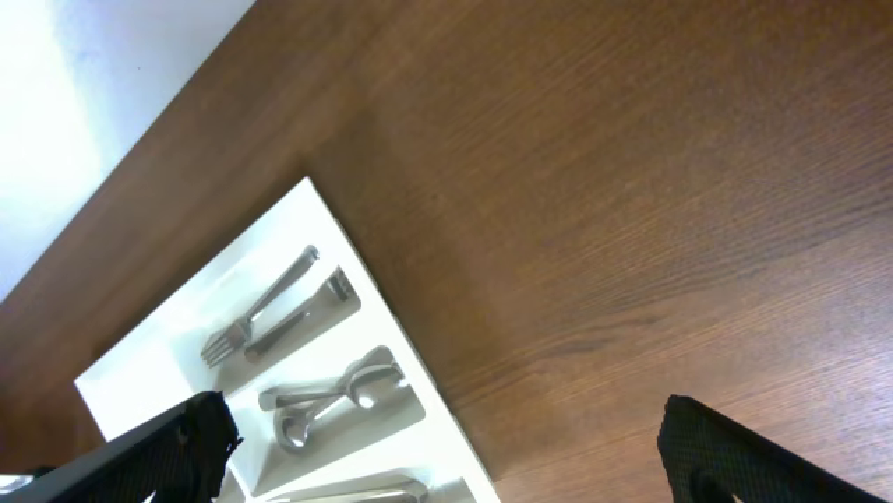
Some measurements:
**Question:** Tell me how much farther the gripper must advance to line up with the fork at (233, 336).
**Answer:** 32.4 centimeters.

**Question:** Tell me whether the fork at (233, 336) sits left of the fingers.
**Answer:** Yes.

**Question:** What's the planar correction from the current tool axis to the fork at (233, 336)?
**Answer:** 22.4 centimeters to the left / 21.1 centimeters down.

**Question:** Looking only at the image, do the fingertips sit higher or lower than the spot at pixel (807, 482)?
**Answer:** Higher.

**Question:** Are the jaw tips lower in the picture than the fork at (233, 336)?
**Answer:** Yes.

